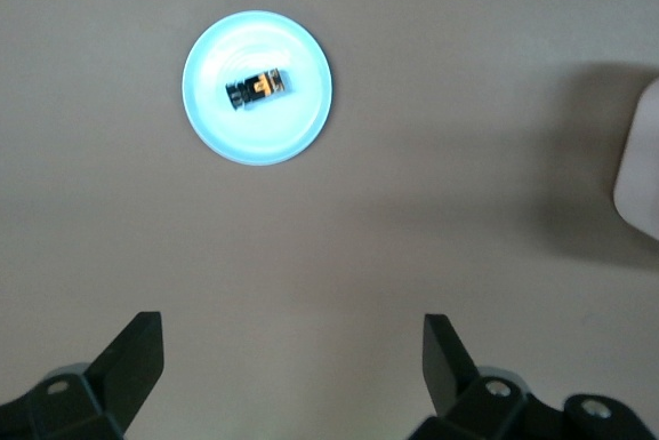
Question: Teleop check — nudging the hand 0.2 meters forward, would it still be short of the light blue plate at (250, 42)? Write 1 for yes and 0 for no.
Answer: 1

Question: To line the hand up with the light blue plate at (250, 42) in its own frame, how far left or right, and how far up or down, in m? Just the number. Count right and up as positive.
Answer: -0.077, 0.185

